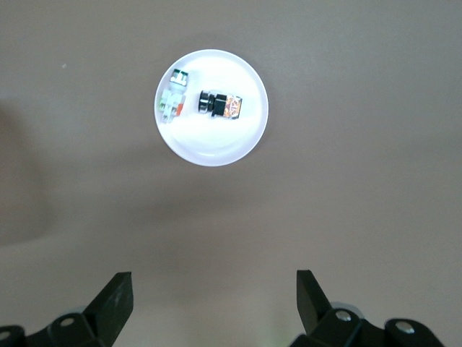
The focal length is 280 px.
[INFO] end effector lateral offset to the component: 8.1 centimetres to the left
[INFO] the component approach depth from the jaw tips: 28.7 centimetres
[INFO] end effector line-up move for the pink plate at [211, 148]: 2.3 centimetres to the left and 6.7 centimetres up
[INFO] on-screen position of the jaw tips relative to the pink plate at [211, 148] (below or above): below
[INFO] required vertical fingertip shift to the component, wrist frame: 14.3 centimetres up
